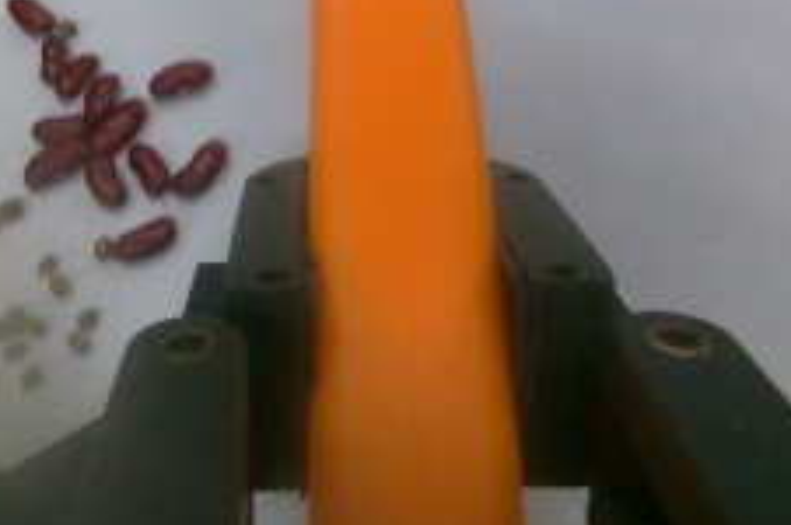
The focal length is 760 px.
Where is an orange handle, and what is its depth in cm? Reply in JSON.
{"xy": [414, 435], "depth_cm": 7.5}
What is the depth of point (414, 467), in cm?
7.4
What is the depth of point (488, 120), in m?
0.180
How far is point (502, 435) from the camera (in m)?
0.076
